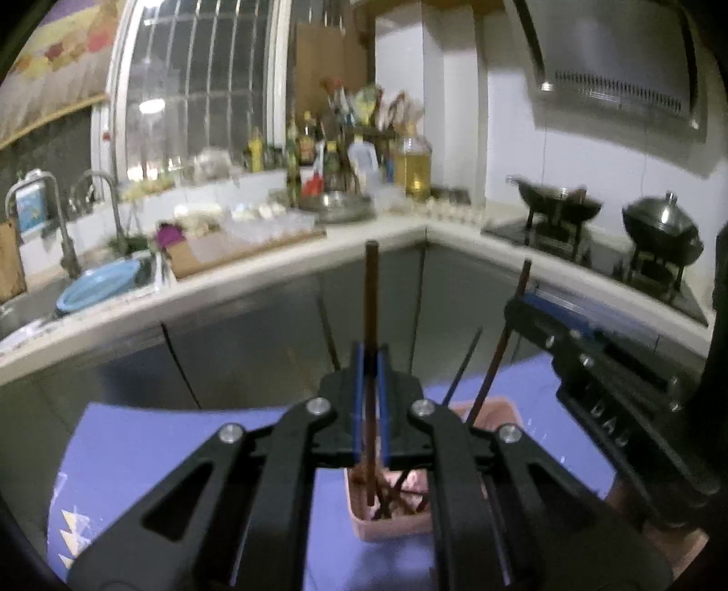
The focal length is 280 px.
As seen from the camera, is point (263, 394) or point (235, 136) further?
point (235, 136)

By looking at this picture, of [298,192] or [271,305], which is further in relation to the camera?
[298,192]

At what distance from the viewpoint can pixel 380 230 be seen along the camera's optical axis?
76.7cm

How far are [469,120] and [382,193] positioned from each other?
561 mm

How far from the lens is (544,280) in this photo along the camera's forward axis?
59.9 cm

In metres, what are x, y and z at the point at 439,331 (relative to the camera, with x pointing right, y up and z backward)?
(0.240, -0.146, -0.920)

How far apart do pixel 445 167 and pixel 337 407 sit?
1.28 meters

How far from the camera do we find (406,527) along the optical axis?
0.569 feet

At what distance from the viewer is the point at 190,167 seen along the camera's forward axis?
0.78 m

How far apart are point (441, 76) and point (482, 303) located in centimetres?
101.5

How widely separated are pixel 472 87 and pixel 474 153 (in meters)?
0.31

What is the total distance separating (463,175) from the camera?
111.4 centimetres

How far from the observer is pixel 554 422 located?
0.32 meters

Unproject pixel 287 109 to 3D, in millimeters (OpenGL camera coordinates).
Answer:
(-343, 755, -977)

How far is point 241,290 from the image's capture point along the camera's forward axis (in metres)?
0.52

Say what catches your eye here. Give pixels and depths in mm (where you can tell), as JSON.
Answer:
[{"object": "pink box", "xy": [495, 404], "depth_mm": 240}, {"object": "sink", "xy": [27, 309]}, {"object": "blue cloth", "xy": [159, 446], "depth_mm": 260}]

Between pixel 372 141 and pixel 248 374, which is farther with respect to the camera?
pixel 372 141

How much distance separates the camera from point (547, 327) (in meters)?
0.11
